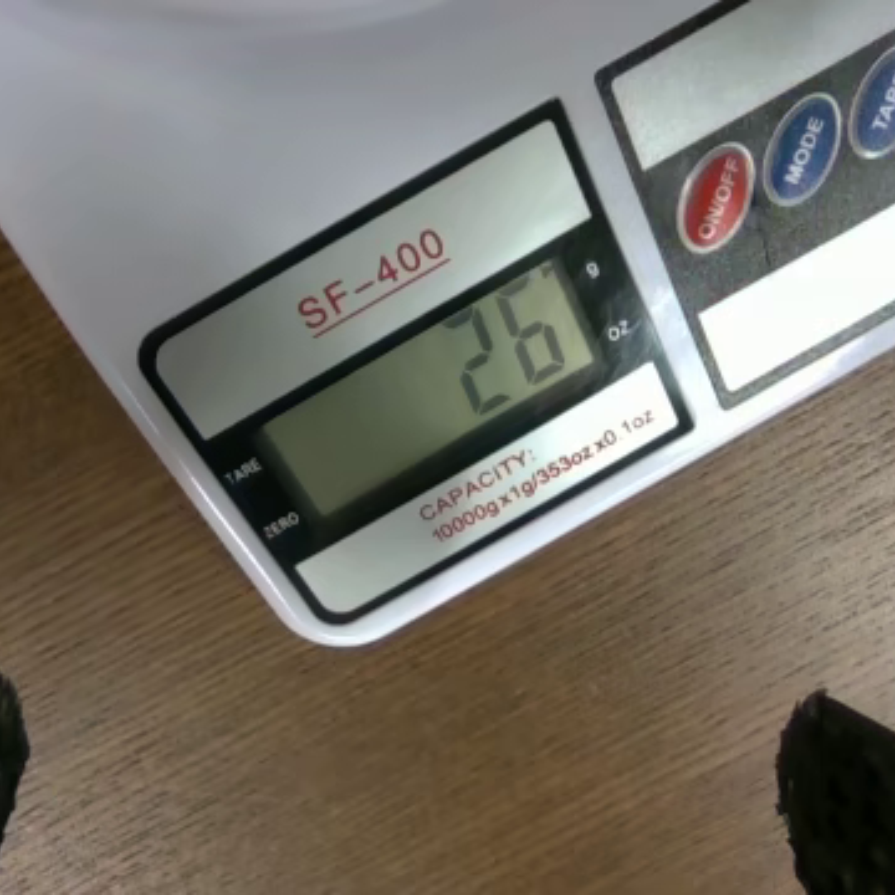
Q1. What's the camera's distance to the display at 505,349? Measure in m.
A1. It's about 0.121 meters away.

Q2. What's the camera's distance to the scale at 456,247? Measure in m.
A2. It's about 0.114 meters away.

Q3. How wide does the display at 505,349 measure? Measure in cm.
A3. Approximately 1.7 centimeters.

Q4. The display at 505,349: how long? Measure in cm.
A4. That's around 4.9 centimeters.

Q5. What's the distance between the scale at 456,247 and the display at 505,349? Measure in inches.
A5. Best guess: 0.7 inches.

